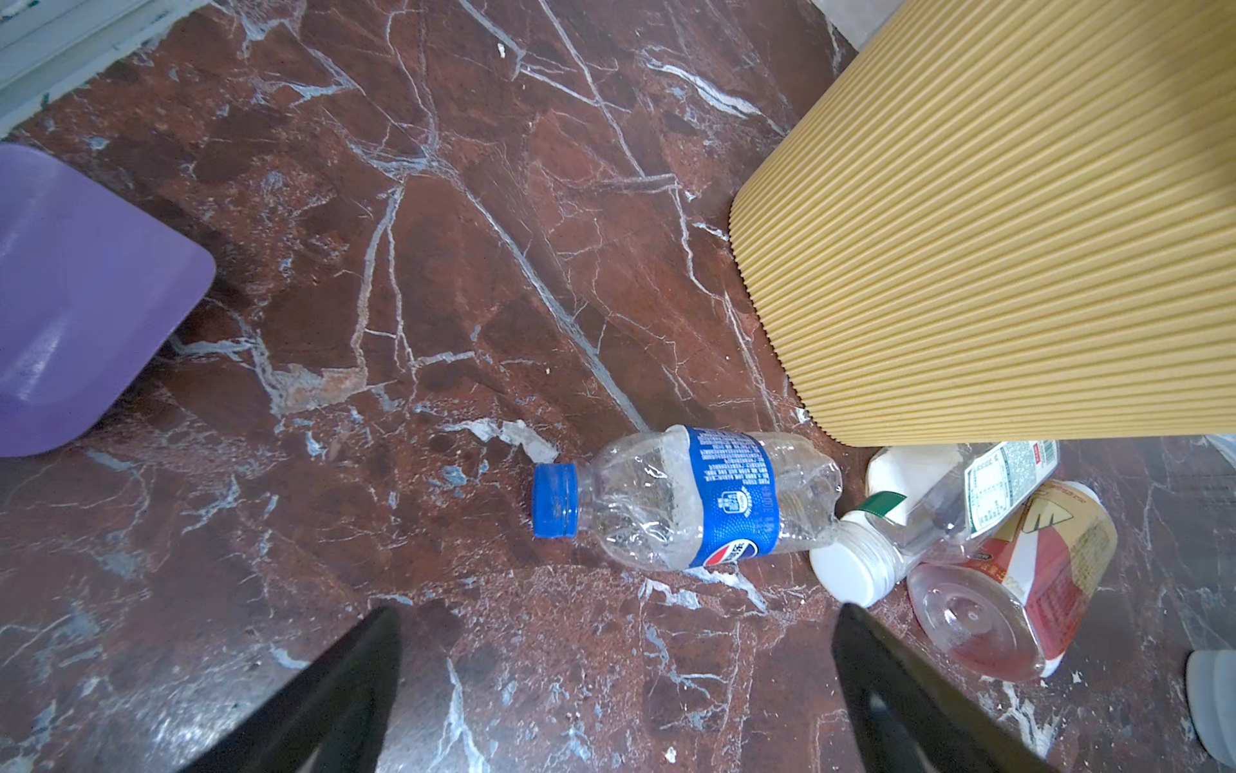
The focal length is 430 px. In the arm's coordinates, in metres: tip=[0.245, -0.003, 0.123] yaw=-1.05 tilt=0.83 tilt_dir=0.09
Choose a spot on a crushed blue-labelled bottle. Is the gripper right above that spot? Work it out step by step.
Crushed blue-labelled bottle: pixel (689, 498)
Spot straight below the gripper: (505, 573)
Error right in the picture ≈ 0.072 m
Error up in the picture ≈ 0.030 m
Picture right, in the arm's axes = (cos(yaw), sin(yaw)) = (cos(-1.05), sin(-1.05)) = (0.498, -0.867)
Picture up, in the arm's axes = (-sin(yaw), cos(yaw)) = (0.867, 0.498)
Move = error right · picture right + error up · picture up = 0.072 · (0.498, -0.867) + 0.030 · (0.867, 0.498) = (0.062, -0.047) m
Goal = tip + move = (0.245, -0.003) + (0.062, -0.047) = (0.307, -0.050) m
Distance to move = √(0.062² + (-0.047)²) = 0.078 m
Lined up (within 0.02 m)? 0.078 ≥ 0.02, so no
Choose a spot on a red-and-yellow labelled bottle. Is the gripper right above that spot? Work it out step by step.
Red-and-yellow labelled bottle: pixel (1016, 575)
Spot straight below the gripper: (505, 573)
Error right in the picture ≈ 0.277 m
Error up in the picture ≈ -0.009 m
Picture right, in the arm's axes = (cos(yaw), sin(yaw)) = (cos(-1.05), sin(-1.05)) = (0.498, -0.867)
Picture up, in the arm's axes = (-sin(yaw), cos(yaw)) = (0.867, 0.498)
Move = error right · picture right + error up · picture up = 0.277 · (0.498, -0.867) + (-0.009) · (0.867, 0.498) = (0.130, -0.245) m
Goal = tip + move = (0.245, -0.003) + (0.130, -0.245) = (0.375, -0.248) m
Distance to move = √(0.130² + (-0.245)²) = 0.277 m
Lined up (within 0.02 m)? 0.277 ≥ 0.02, so no
